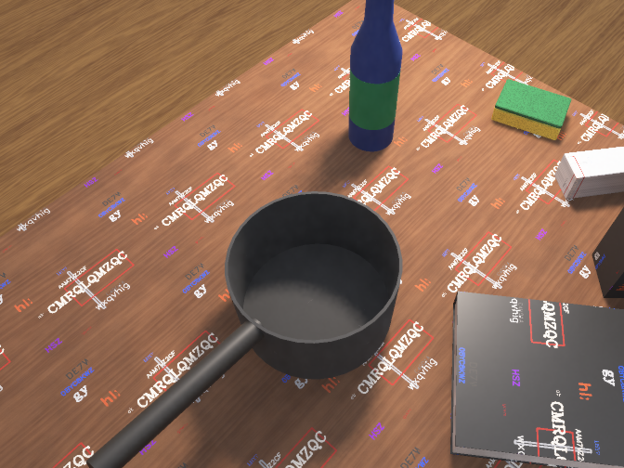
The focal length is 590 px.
Distance from camera: which is greater, the book at pixel x=575, y=386 or the sponge at pixel x=531, y=109?
The sponge.
Give me the direct distance from the sponge at pixel x=531, y=109 to the book at pixel x=575, y=386. (Unit: centimeters)
About 38.0 cm.
How much further away from here is the surface at x=467, y=143 than the pot at pixel x=295, y=293? (Unit: centimeters)
About 12.2 cm.
Find the depth of the surface at x=375, y=53. (Unit: centimeters)
About 64.7 cm.
Is the gap between the camera and the surface at x=383, y=391 smaller than 35 cm? Reply YES or NO.
NO.
Which sits further from the lens, the surface at x=607, y=450 or the surface at x=311, y=297?
The surface at x=311, y=297.
Let me know the depth of the surface at x=53, y=317. (Unit: centimeters)
About 65.1 cm.
